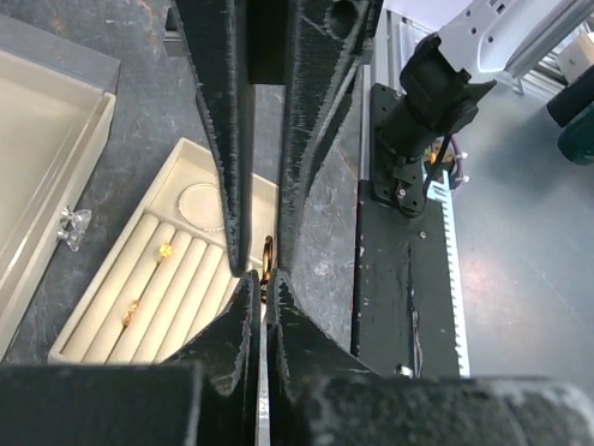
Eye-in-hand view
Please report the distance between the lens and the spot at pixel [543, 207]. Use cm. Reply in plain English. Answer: The depth is 67.9 centimetres.
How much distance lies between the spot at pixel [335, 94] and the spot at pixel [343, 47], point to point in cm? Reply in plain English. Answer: They're about 1.2 centimetres apart.
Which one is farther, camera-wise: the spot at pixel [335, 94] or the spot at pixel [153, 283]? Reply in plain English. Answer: That's the spot at pixel [153, 283].
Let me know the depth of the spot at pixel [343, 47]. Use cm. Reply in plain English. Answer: The spot at pixel [343, 47] sits about 12.4 centimetres away.
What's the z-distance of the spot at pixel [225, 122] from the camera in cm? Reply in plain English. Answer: That's 13.4 centimetres.
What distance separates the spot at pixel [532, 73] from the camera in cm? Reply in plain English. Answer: Close to 88.2 centimetres.
